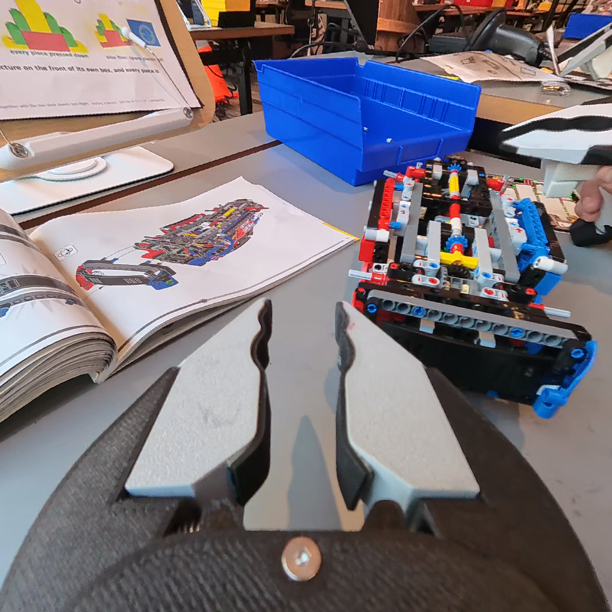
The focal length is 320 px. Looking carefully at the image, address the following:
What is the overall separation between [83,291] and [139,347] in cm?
6.6

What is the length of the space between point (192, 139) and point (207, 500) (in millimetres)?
634

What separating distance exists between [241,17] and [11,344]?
219.9cm

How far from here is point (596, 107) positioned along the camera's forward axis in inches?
11.86

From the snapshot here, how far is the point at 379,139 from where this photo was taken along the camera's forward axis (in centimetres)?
61.8

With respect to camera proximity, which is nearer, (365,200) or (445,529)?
(445,529)

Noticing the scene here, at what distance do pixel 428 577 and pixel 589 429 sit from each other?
22.2 centimetres

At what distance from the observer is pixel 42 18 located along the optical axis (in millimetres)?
324

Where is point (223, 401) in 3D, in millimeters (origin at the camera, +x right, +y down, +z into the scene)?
(-21, 25, 81)

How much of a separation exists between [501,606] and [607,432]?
22.4 centimetres

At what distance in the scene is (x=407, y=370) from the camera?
3.63 inches

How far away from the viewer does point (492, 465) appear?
0.212 ft

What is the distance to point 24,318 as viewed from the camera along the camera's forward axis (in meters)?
0.181

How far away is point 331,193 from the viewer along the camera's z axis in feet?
1.449

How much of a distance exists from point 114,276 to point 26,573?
239 mm

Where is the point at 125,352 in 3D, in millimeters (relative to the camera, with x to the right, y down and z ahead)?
(-117, 32, 207)

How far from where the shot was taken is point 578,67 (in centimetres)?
59.9

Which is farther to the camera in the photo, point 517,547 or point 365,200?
point 365,200

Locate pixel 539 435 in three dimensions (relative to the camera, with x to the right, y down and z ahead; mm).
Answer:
(142, 80, 191)

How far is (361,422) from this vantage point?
7.5 centimetres
